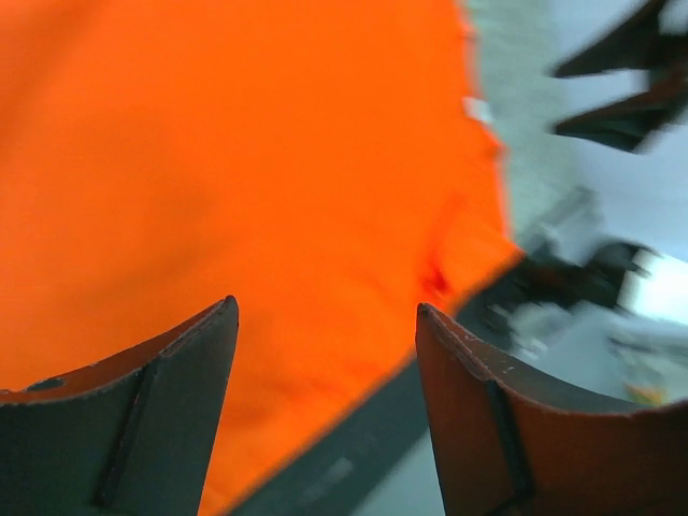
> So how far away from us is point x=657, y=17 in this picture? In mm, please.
It's about 334 mm away.
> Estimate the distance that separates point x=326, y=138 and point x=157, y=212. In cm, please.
Roughly 16.3 cm.
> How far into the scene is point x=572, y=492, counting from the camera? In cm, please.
Roughly 5.4 cm from the viewpoint.
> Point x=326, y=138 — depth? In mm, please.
Point x=326, y=138 sits about 378 mm away.
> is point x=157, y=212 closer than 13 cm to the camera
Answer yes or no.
No
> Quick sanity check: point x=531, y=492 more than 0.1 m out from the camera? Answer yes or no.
No
